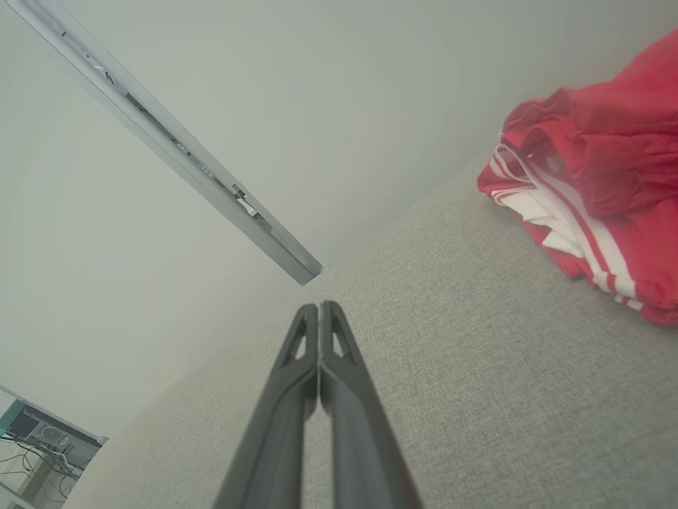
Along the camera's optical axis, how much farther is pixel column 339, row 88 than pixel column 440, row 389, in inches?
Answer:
14 in
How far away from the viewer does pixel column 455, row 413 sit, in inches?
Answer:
7 in
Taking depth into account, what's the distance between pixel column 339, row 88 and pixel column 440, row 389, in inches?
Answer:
20 in
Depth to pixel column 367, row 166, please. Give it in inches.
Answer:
25 in
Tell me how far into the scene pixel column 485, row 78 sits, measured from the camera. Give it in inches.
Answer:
22 in
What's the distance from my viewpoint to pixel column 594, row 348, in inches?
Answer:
6 in
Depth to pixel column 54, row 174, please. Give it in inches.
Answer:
24 in
